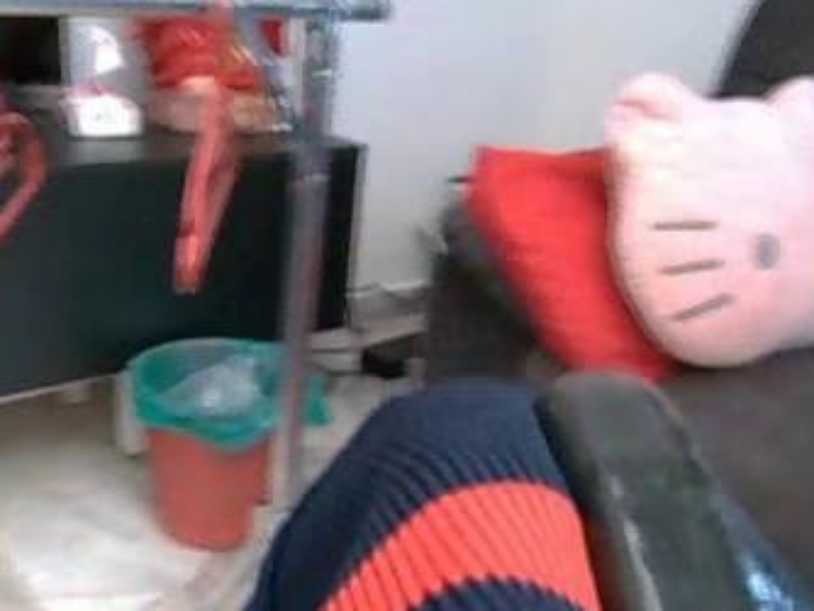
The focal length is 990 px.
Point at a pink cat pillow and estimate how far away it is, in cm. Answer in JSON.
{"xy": [737, 198], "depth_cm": 113.9}
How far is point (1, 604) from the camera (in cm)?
132.2
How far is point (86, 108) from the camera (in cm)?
150.2
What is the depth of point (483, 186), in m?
1.231
